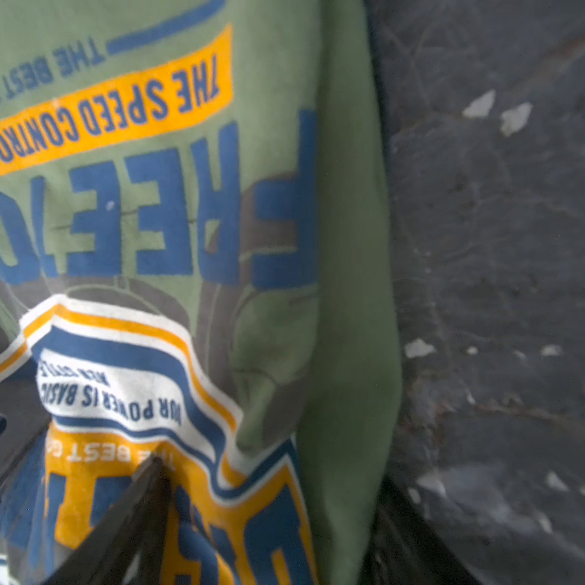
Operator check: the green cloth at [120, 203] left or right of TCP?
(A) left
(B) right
A
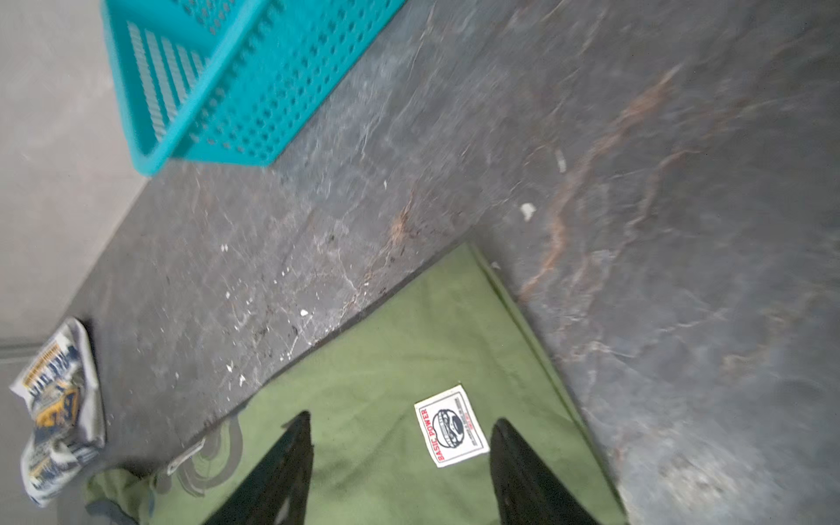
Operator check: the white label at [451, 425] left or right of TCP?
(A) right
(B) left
A
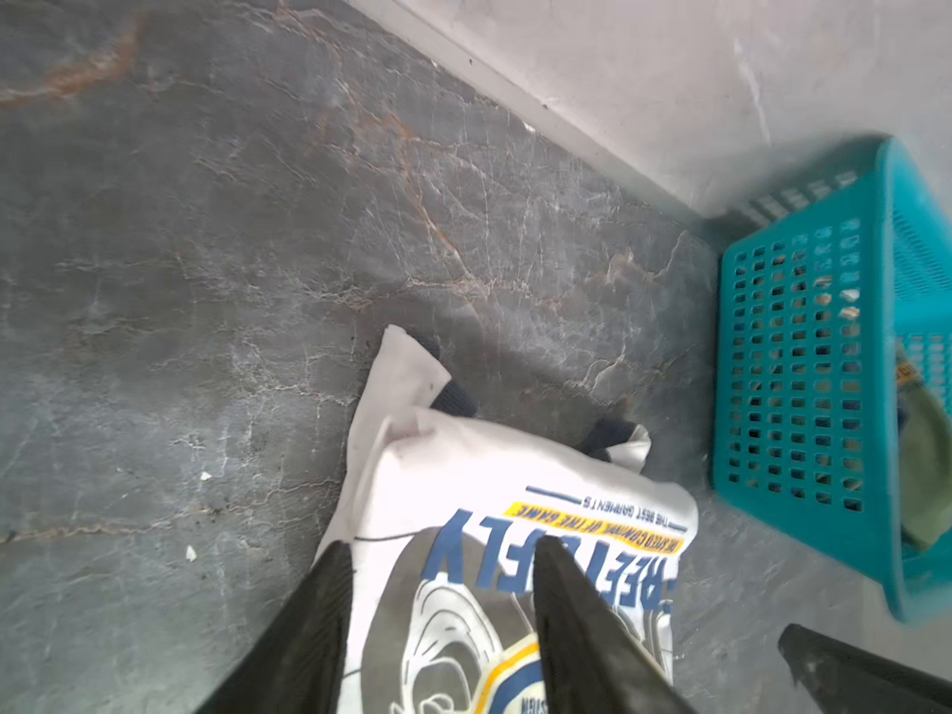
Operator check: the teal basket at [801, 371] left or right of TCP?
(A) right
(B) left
A
